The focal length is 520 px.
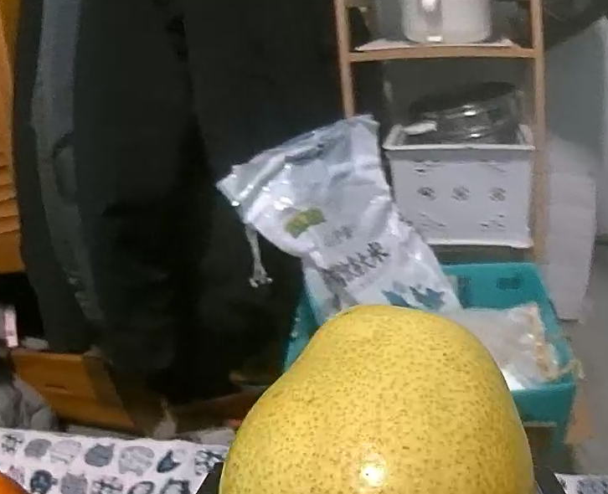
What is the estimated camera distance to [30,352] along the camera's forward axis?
1.035 m

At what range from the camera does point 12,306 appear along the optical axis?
111.6cm

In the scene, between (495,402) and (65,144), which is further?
(65,144)

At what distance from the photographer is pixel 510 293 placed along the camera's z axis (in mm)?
727

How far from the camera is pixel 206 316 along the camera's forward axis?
0.787 metres

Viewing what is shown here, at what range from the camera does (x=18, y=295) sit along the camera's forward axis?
44.22 inches

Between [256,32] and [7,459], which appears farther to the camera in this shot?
[256,32]

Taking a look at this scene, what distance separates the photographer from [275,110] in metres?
0.700

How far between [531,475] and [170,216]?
0.637 meters

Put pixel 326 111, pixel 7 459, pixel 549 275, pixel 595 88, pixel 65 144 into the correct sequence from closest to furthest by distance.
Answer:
pixel 7 459, pixel 65 144, pixel 326 111, pixel 595 88, pixel 549 275

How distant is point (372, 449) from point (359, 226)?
612mm

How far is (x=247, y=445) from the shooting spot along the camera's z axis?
9.1 cm

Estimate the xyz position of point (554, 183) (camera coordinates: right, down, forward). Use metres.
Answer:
(0.529, -0.153, 1.017)

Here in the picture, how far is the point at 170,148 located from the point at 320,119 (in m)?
0.231

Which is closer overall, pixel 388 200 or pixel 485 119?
pixel 388 200

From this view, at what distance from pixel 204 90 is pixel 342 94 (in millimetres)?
223

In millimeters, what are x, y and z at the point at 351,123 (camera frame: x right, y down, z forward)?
(58, -162, 662)

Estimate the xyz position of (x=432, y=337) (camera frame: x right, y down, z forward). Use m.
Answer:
(0.025, 0.017, 0.097)

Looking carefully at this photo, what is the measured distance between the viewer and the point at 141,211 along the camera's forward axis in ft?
2.123

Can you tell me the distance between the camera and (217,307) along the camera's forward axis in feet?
2.529

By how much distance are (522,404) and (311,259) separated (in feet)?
0.968

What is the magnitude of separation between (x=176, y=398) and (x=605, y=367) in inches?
36.63

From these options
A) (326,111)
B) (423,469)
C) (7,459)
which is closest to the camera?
(423,469)
